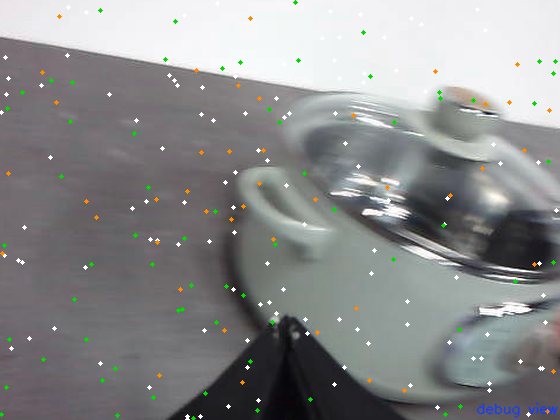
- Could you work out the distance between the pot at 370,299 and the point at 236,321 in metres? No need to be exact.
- 0.13 metres
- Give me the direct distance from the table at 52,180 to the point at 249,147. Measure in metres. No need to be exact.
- 0.25 metres
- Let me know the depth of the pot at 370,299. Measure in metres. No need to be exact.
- 0.32 metres
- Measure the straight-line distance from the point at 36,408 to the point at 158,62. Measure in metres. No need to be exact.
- 0.59 metres
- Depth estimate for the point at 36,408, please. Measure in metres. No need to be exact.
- 0.31 metres
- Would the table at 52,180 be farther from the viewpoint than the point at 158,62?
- no
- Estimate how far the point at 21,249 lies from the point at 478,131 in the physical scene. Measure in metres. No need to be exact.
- 0.34 metres
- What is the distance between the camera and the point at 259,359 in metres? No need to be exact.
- 0.10 metres
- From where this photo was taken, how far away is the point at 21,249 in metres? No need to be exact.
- 0.41 metres
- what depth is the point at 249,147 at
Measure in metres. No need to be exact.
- 0.66 metres
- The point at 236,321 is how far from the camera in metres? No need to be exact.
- 0.41 metres
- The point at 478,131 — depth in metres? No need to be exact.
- 0.35 metres
